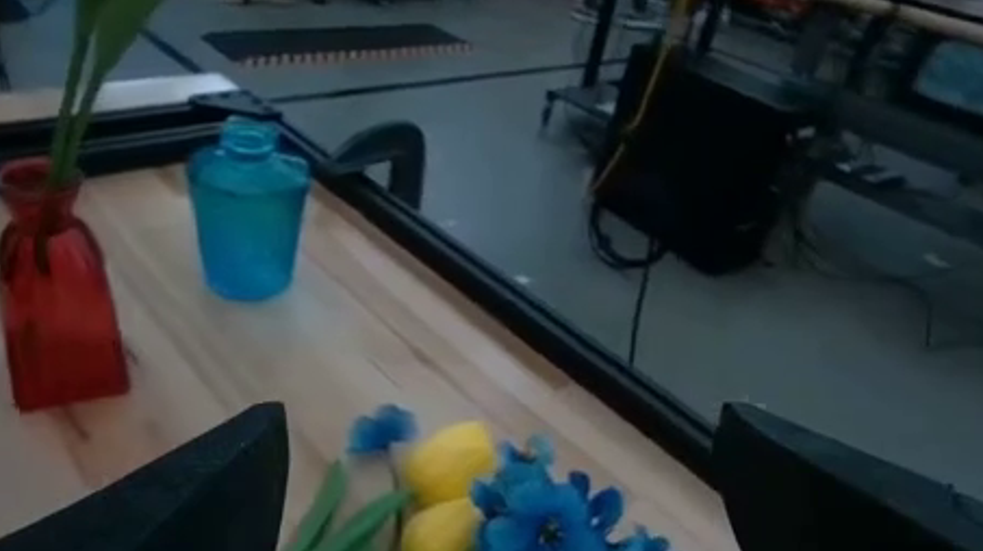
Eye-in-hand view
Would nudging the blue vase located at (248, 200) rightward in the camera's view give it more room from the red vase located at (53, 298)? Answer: yes
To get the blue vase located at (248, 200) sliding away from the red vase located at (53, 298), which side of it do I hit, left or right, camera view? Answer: left
